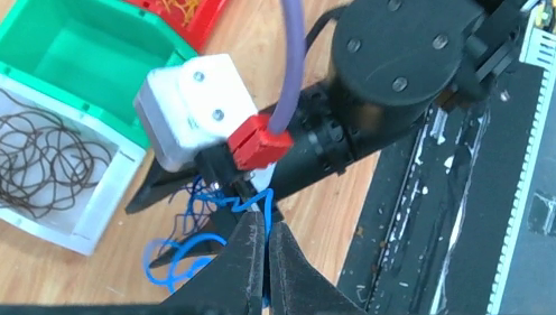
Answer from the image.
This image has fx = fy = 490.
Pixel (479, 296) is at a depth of 50 centimeters.
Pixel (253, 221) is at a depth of 14 centimeters.
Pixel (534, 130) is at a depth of 56 centimeters.
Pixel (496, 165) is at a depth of 54 centimeters.
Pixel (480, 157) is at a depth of 55 centimeters.
